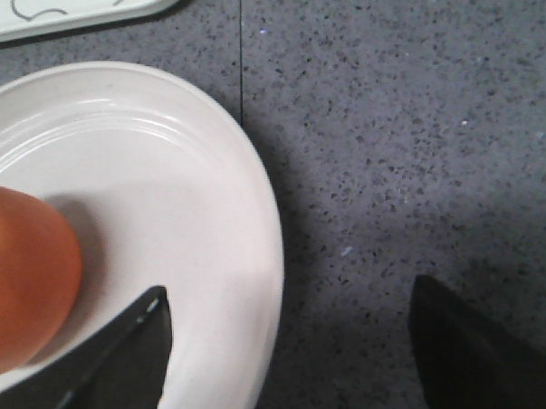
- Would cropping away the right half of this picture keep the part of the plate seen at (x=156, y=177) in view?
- Yes
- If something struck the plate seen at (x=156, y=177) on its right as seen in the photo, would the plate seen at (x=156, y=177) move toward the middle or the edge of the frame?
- The edge
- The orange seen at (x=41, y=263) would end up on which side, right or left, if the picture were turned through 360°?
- Left
